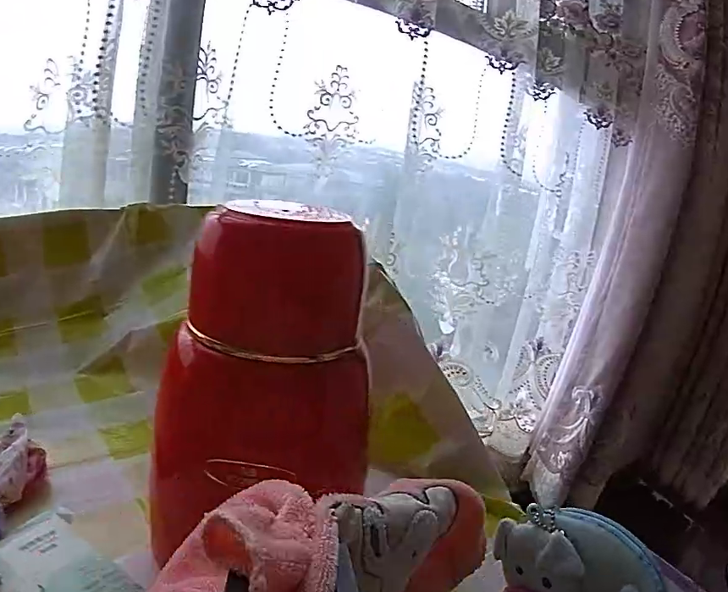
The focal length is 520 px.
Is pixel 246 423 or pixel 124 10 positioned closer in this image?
pixel 246 423

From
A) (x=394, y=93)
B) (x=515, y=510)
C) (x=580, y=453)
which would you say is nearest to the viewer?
(x=515, y=510)

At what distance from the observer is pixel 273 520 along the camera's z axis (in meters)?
0.107

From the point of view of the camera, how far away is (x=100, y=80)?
576mm

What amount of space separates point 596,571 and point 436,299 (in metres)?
0.853

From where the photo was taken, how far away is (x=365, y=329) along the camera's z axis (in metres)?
0.485

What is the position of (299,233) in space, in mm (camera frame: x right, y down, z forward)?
(-29, -29, 237)

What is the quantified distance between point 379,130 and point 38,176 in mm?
534

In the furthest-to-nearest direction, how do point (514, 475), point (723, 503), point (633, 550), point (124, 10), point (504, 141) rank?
point (723, 503) → point (514, 475) → point (504, 141) → point (124, 10) → point (633, 550)

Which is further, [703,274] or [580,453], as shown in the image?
[703,274]

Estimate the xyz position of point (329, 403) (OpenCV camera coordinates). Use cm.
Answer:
(-1.6, 5.2, 24.9)

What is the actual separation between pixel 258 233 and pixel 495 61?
83.4 cm

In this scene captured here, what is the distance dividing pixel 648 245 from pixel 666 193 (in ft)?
0.413

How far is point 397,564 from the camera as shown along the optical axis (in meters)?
0.125

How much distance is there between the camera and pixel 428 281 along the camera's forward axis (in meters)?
1.026

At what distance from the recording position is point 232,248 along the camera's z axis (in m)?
0.235

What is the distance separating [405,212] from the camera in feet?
3.050

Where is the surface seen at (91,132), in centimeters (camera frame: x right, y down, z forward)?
(-34.4, -23.6, 60.5)

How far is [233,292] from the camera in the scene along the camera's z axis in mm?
235

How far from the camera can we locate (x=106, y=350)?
20.87 inches

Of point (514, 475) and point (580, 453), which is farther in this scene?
point (514, 475)

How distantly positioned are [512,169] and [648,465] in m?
1.317

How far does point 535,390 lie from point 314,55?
3.236 feet
